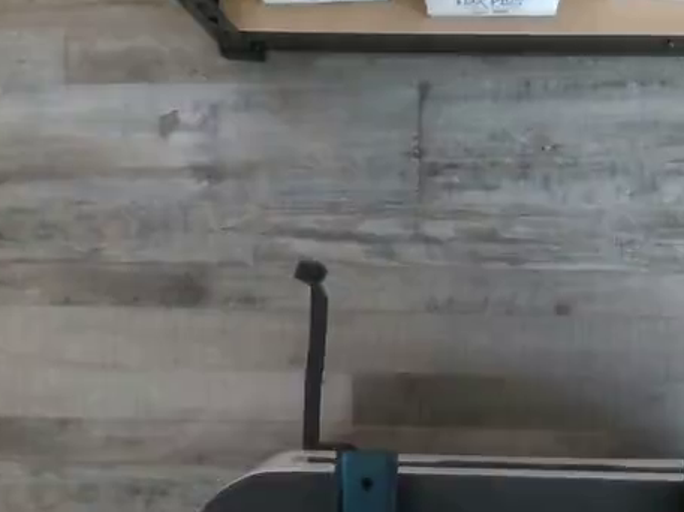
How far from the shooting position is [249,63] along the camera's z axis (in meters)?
1.010

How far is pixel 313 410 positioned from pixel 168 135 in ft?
1.126

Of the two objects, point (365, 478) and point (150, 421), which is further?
point (150, 421)

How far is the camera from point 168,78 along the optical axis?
1024 millimetres

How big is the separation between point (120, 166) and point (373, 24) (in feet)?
1.077

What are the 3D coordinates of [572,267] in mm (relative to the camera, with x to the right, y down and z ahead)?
(242, 12, 935)

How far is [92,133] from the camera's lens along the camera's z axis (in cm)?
103.5

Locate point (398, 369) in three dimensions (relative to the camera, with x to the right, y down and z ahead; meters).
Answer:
(0.061, 0.121, 0.960)

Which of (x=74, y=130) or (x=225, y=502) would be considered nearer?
(x=225, y=502)

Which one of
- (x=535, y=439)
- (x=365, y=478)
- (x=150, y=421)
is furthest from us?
(x=150, y=421)

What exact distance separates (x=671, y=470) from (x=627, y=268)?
315 mm

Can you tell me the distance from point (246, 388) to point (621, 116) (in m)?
0.496

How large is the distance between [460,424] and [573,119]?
345 mm

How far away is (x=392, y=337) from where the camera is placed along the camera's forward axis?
0.963m

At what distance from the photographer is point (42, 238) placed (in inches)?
40.80

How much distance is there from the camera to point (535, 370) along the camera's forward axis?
0.935 m

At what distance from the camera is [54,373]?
102.4 centimetres

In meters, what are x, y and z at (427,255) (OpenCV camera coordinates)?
(0.091, -0.001, 0.961)

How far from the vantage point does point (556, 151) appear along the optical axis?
3.104ft

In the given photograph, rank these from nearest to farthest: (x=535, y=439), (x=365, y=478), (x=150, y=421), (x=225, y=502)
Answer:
1. (x=365, y=478)
2. (x=225, y=502)
3. (x=535, y=439)
4. (x=150, y=421)

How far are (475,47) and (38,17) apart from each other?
0.494 m

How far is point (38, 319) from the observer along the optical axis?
3.383 feet

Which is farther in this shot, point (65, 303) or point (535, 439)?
point (65, 303)
